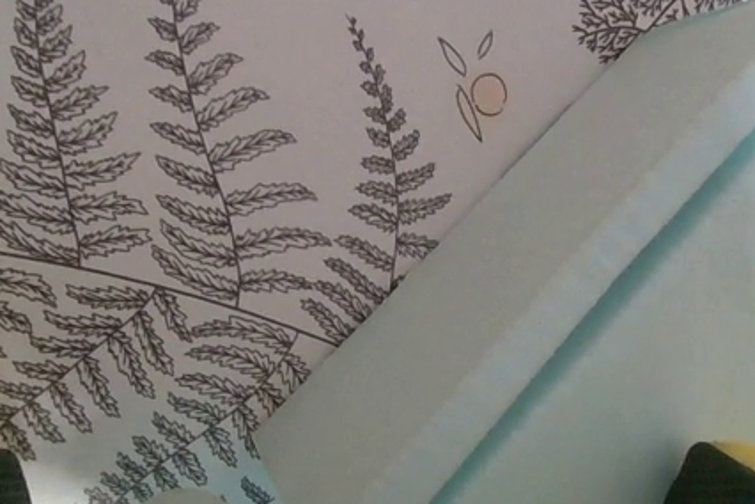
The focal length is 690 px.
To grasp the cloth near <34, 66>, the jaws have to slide left.
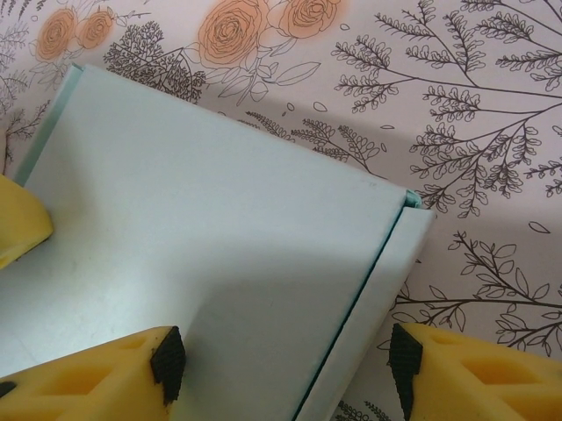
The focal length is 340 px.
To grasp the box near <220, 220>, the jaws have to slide left.
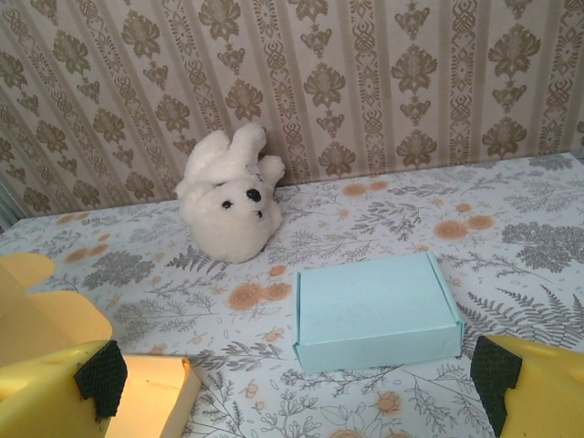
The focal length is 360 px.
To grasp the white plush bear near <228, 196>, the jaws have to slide left.
